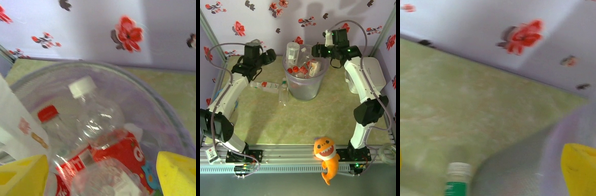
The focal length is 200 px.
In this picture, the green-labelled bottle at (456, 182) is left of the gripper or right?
left

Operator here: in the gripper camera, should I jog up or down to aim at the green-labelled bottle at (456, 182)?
down

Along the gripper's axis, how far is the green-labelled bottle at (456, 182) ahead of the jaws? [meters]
0.130

